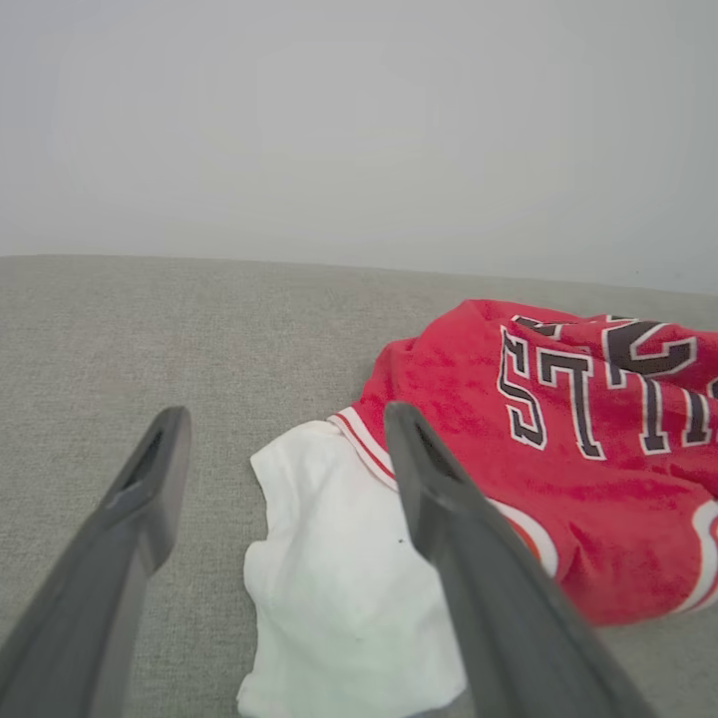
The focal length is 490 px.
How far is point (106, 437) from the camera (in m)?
0.260
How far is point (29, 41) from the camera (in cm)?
46.5
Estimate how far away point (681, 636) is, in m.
0.198
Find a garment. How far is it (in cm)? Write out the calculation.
Position in the image: (653, 440)
Endpoints: (494, 302), (613, 623)
Size in the image = √((613 − 494)² + (623 − 302)²) = 342 px
Actual size ≈ 17.8 cm
Distance = focal length × actual size / size in the image = 490 × 17.8 / 342 = 25.5 cm
